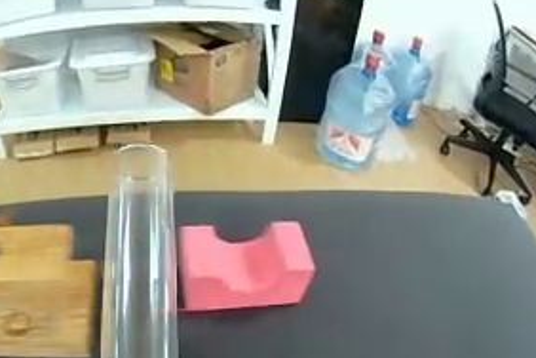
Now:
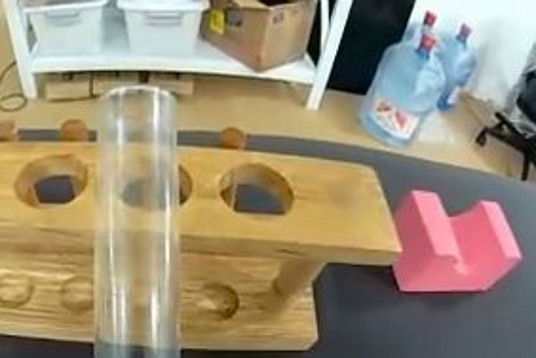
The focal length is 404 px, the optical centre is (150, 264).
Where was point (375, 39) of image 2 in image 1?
[322, 65]
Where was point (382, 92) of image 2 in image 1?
[334, 118]
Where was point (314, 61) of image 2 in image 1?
[265, 96]
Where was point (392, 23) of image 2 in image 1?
[338, 48]
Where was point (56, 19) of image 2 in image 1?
[15, 84]
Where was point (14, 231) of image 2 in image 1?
out of view
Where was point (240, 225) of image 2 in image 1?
out of view
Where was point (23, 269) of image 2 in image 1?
out of view
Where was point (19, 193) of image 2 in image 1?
out of view
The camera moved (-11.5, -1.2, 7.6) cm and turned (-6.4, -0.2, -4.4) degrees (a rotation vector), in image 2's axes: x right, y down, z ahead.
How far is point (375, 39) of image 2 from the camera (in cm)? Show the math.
Match in image 1: (322, 65)
Lens distortion: too large to triangulate
Estimated depth: about 125.8 cm
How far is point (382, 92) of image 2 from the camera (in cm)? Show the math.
Match in image 1: (334, 118)
Lens distortion: too large to triangulate
Estimated depth: about 125.1 cm
